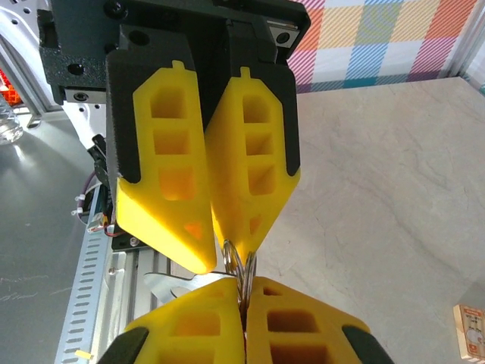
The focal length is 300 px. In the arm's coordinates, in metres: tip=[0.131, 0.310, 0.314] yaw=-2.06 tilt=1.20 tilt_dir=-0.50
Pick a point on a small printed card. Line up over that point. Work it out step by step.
Small printed card: at (470, 330)
Spot straight below the gripper: below the picture
Offset right in the picture: about 0.268 m
Offset up in the picture: about 0.068 m
Picture right, in the arm's axes = (cos(yaw), sin(yaw)) = (cos(-2.06), sin(-2.06)) = (-0.470, -0.883)
Picture up, in the arm's axes = (-sin(yaw), cos(yaw)) = (0.883, -0.470)
Move = offset right * picture right + offset up * picture up = 0.268 * (-0.470, -0.883) + 0.068 * (0.883, -0.470) = (-0.066, -0.269) m
Target = tip + move = (0.131, 0.310) + (-0.066, -0.269) = (0.065, 0.041) m
Distance to move = sqrt((-0.066)^2 + (-0.269)^2) = 0.277 m
Lined up before moving (within 0.02 m)? 0.277 >= 0.02, so no
